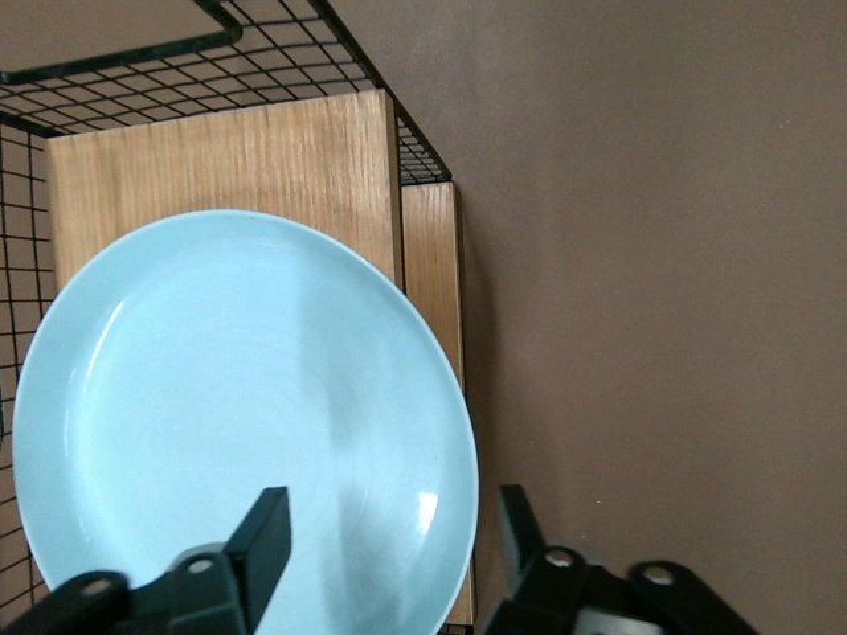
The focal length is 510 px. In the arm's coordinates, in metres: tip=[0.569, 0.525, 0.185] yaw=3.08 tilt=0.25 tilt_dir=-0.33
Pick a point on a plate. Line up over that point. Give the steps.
Plate: pixel (228, 356)
Going straight down, the gripper lands at: (405, 489)
Gap right in the image ≈ -0.070 m
Gap up in the image ≈ 0.045 m
Image right, in the arm's axes = (cos(yaw), sin(yaw)) = (cos(3.08), sin(3.08)) = (-0.998, 0.062)
Image up, in the arm's axes = (-sin(yaw), cos(yaw)) = (-0.062, -0.998)
Move = gap right * image right + gap up * image up = -0.070 * (-0.998, 0.062) + 0.045 * (-0.062, -0.998) = (0.067, -0.049) m
Target = tip + move = (0.569, 0.525) + (0.067, -0.049) = (0.636, 0.476) m
Length of the move = sqrt(0.067^2 + (-0.049)^2) = 0.083 m
Lined up already (within 0.02 m)? 0.083 >= 0.02, so no
